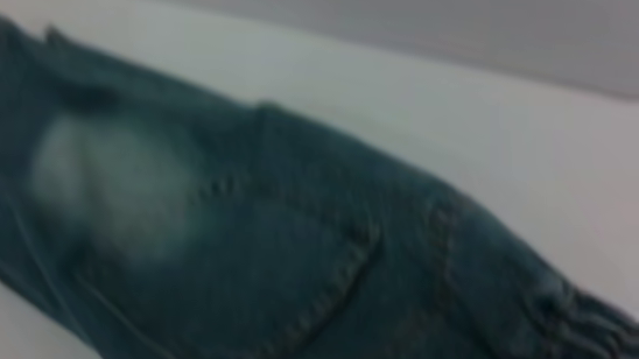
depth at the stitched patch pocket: 36.7 cm
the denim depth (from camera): 36.0 cm
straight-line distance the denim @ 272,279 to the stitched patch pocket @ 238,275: 1.9 cm
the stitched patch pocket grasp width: 11.0 cm
